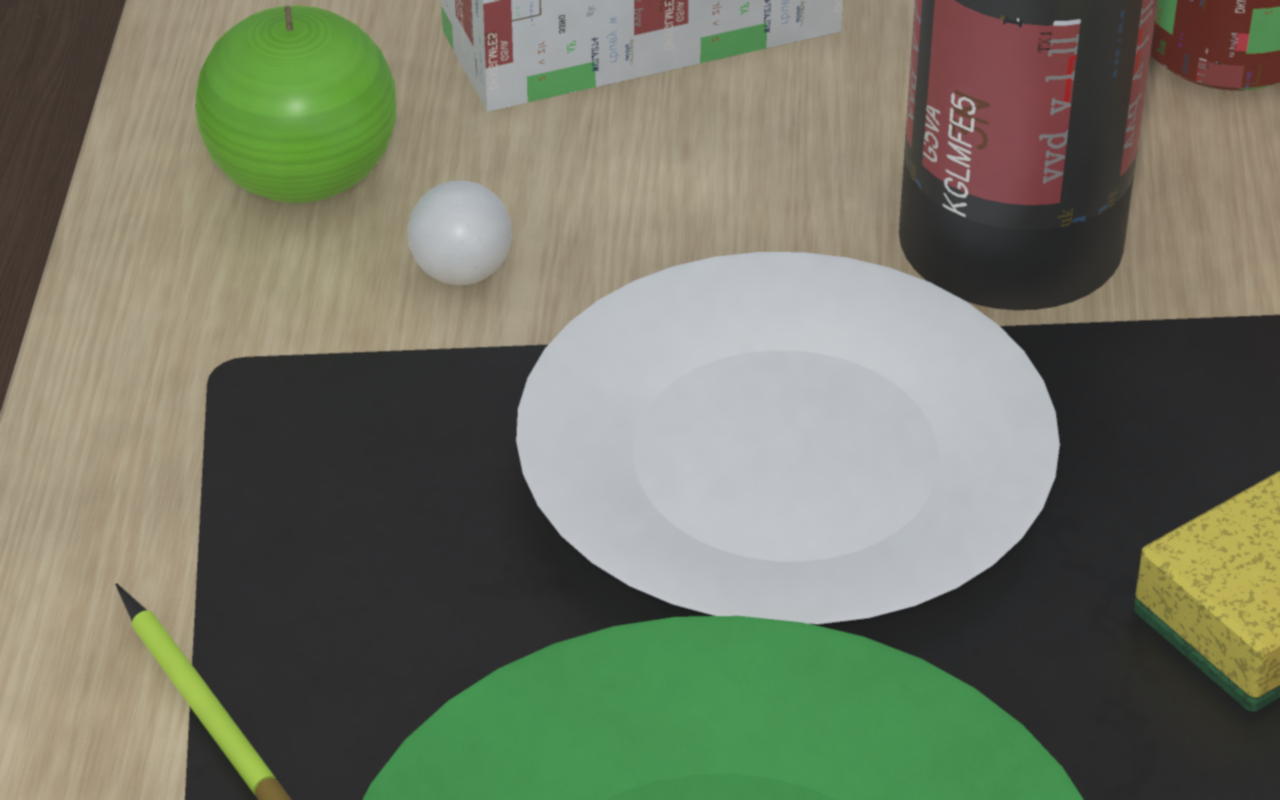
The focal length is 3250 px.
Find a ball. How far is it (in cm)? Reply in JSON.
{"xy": [459, 232], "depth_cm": 122.2}
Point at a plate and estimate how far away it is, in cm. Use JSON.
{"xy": [787, 437], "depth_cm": 118.0}
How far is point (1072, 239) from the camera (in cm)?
122.0
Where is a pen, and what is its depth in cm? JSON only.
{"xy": [203, 701], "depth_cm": 108.0}
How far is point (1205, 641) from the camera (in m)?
1.091
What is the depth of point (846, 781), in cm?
105.7
